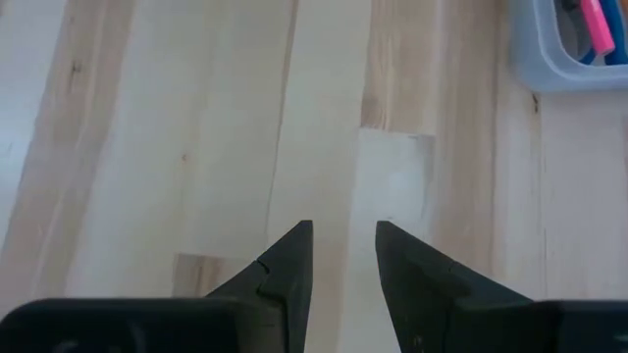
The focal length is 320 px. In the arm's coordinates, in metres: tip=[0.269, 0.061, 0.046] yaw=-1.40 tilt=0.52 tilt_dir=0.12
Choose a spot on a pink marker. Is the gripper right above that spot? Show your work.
Pink marker: at (602, 42)
Going straight down, the gripper lands at: (331, 231)
Offset right in the picture ≈ 0.136 m
Offset up in the picture ≈ 0.096 m
Picture right, in the arm's axes = (cos(yaw), sin(yaw)) = (cos(-1.40), sin(-1.40)) = (0.170, -0.985)
Picture up, in the arm's axes = (-sin(yaw), cos(yaw)) = (0.985, 0.170)
Move = offset right × picture right + offset up × picture up = 0.136 × (0.170, -0.985) + 0.096 × (0.985, 0.170) = (0.118, -0.118) m
Goal = tip + move = (0.269, 0.061) + (0.118, -0.118) = (0.387, -0.057) m
Length of the move = √(0.118² + (-0.118)²) = 0.167 m
Lined up (within 0.02 m)? 0.167 ≥ 0.02, so no
